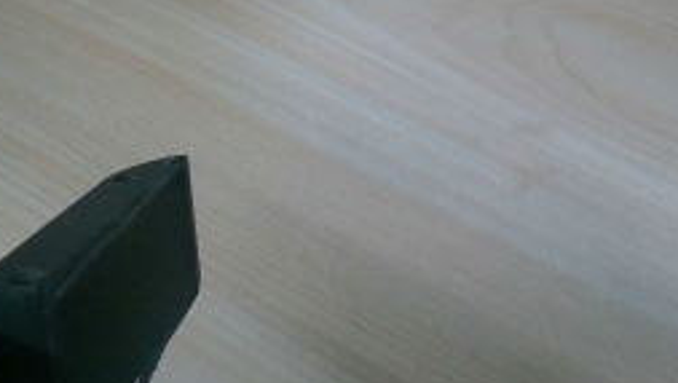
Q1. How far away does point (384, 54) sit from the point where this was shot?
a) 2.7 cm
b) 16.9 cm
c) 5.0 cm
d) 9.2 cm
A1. b

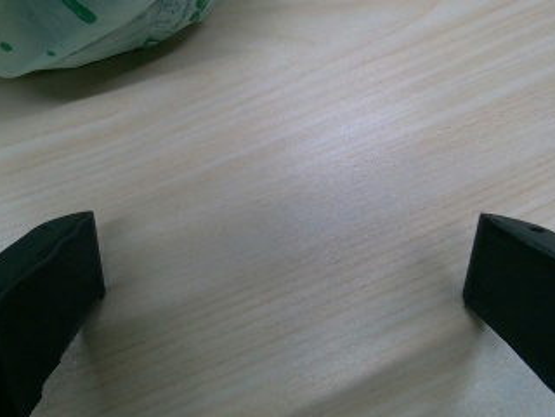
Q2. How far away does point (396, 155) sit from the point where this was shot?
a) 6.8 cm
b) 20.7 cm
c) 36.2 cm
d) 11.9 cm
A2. d

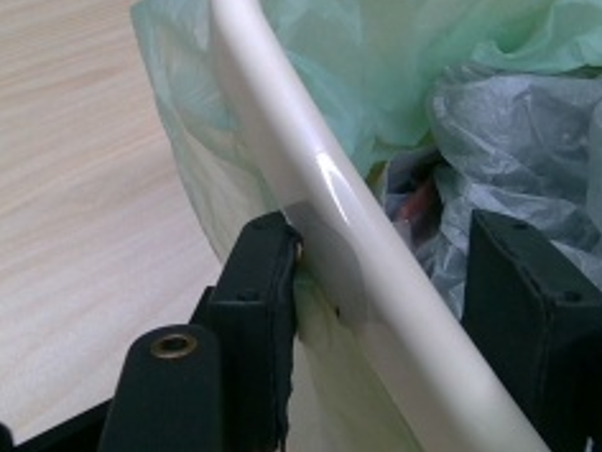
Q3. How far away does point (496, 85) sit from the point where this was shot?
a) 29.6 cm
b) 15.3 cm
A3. b

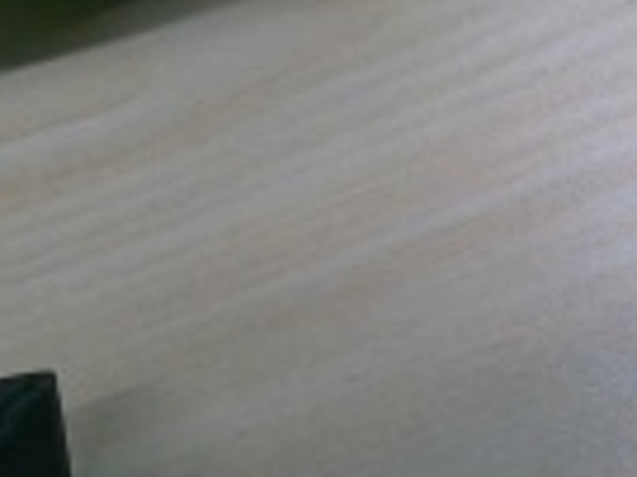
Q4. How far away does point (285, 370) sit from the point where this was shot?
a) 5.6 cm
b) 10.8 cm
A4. b

